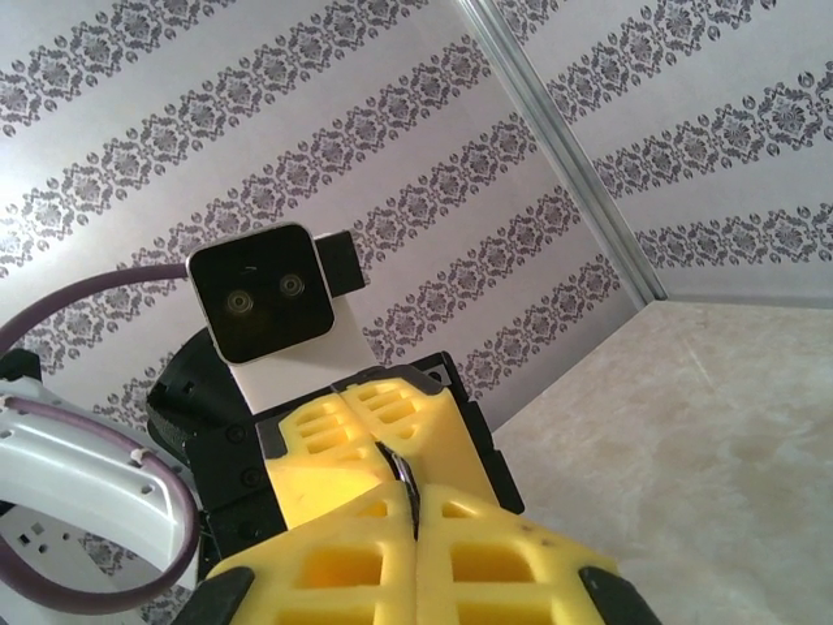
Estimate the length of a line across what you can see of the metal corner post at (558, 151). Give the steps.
True span: about 4.6 cm
Edges: (549, 157), (575, 141)
Span in pixels = sqrt((575 - 549)^2 + (157 - 141)^2) = 31 px
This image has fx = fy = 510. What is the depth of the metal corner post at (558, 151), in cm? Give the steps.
Distance from the camera = focal length * true span / span in pixels = 510 * 4.6 / 31 = 75.7 cm
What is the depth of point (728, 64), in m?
0.514
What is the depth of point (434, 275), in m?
0.790
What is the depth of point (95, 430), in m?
0.307
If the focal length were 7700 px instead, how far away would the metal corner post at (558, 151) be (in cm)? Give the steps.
Distance from the camera = focal length * true span / span in pixels = 7700 * 4.6 / 31 = 1142.6 cm
